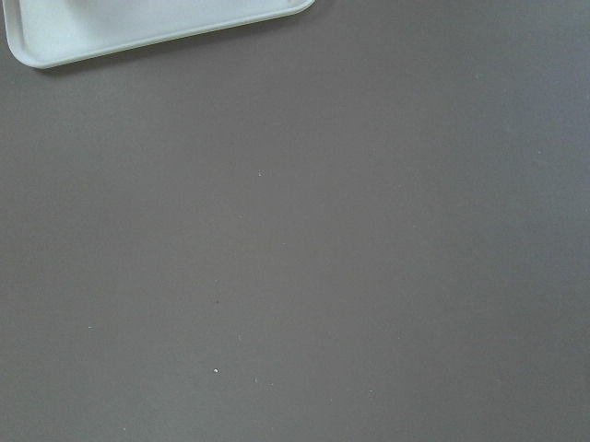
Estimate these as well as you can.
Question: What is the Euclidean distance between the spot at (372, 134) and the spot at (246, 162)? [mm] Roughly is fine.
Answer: 116

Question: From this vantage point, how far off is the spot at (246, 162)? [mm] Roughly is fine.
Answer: 390

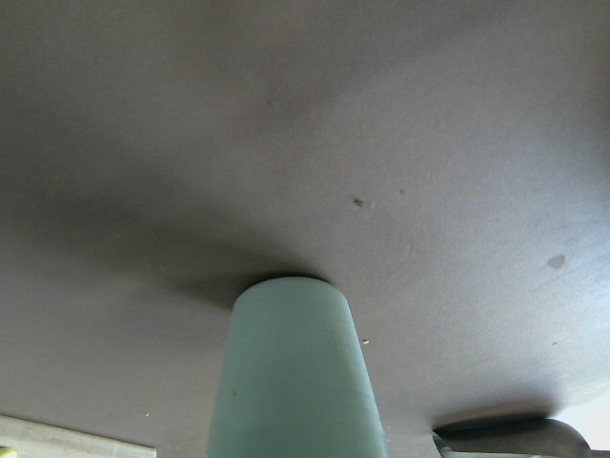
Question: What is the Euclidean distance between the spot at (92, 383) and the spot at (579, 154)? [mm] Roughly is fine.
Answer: 306

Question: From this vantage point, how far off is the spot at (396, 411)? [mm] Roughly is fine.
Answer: 387

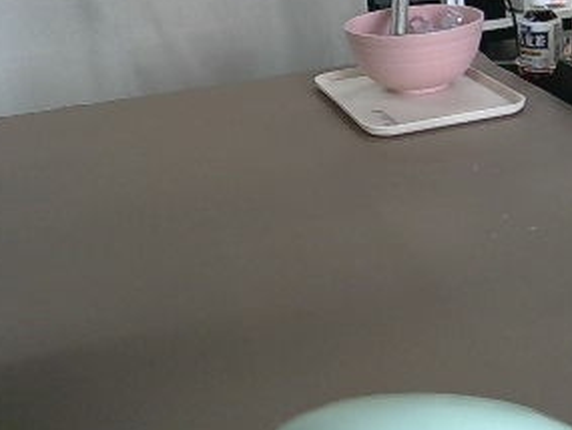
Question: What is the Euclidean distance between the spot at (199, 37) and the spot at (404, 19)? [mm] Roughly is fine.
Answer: 795

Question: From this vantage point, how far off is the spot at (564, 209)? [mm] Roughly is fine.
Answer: 878

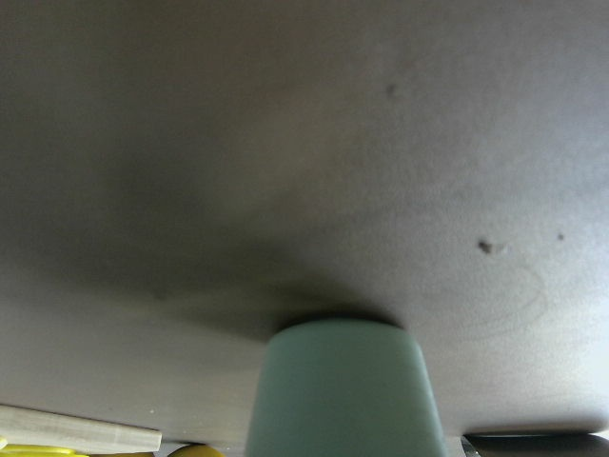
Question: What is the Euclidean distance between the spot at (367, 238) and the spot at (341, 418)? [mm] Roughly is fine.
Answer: 53

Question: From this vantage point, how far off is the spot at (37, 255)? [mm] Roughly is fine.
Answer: 113

